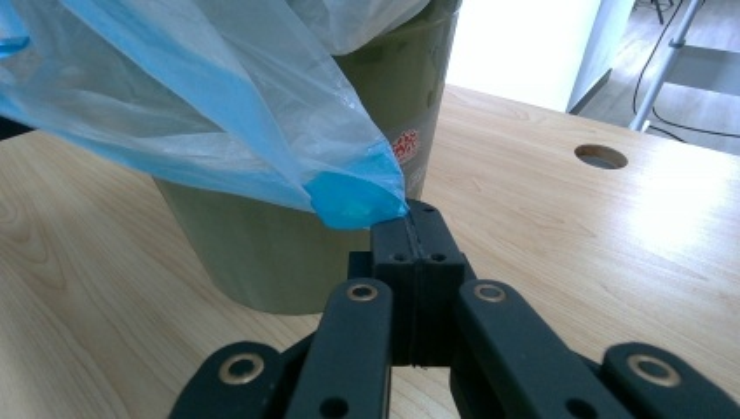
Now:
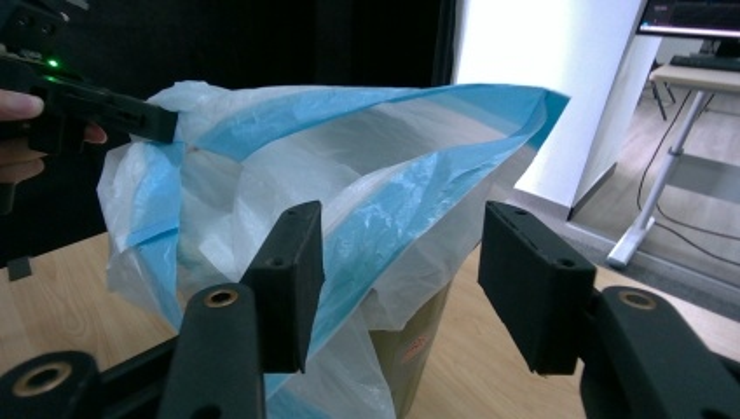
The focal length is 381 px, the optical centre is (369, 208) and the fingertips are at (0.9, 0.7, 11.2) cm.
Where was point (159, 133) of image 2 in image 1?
out of view
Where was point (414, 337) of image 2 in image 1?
[402, 128]
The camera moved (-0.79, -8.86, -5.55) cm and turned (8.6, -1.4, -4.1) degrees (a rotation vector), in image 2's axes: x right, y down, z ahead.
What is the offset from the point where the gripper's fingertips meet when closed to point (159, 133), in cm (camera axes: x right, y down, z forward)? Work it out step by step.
Same point in image 1: out of view, so can't triangulate
Estimated depth ≈ 26.3 cm
Right of the camera = (x - centre x) * depth / focal length = (159 - 369) * 26.3 / 381 = -14.5 cm
Down from the camera = (y - centre y) * depth / focal length = (133 - 208) * 26.3 / 381 = -5.2 cm
From the fingertips = (right, down, depth) - fingertips = (-14.5, -5.2, 26.3) - (0.9, 0.7, 11.2) = (-15.4, -5.9, 15.1) cm
Would the fingertips close on that exact spot? no
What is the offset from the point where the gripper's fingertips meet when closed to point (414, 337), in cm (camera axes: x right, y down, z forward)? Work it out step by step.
Same point in image 1: (402, 128)
Lens distortion: small
Corrected for the turn = (402, 128) rotated by (-8.6, 1.4, 4.1) degrees = (414, 189)
Disparity in y = 189 - 337 = -148 px
Pixels from centre = 189 - 208 = -19 px
Depth = (focal length * move down - pixels from centre * move ahead) / disparity = (381 * (-8.86) - (-19) * (-5.55)) / (-148) = (-3375.66 - 105.45) / (-148) = -3481.11 / (-148) = 23.5 cm
Right of the camera = (x - centre x) * depth / focal length = (414 - 369) * 23.5 / 381 = 2.8 cm
Down from the camera = (y - centre y) * depth / focal length = (337 - 208) * 23.5 / 381 = 8.0 cm
From the fingertips = (right, down, depth) - fingertips = (2.8, 8.0, 23.5) - (0.9, 0.7, 11.2) = (1.9, 7.3, 12.3) cm
Would the fingertips close on that exact spot? no
